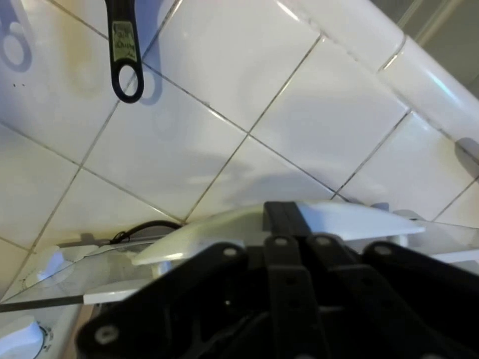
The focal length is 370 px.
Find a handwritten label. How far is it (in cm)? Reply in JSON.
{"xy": [123, 41], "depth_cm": 26.0}
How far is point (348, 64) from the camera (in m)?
0.314
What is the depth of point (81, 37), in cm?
29.1
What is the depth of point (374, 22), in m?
0.301
